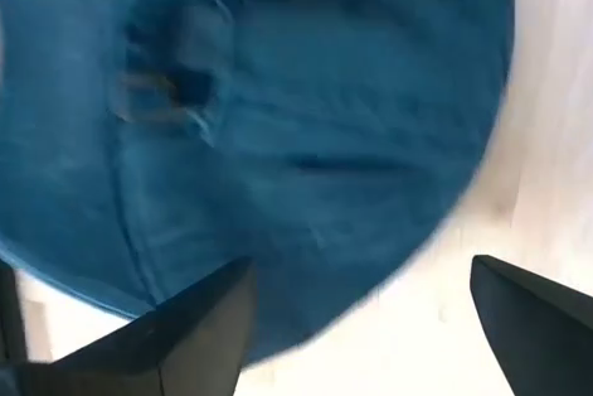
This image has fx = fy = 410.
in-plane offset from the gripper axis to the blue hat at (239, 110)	left: 1.7 inches / up: 1.3 inches
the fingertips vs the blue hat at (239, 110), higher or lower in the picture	lower
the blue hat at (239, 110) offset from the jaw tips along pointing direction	2.6 inches
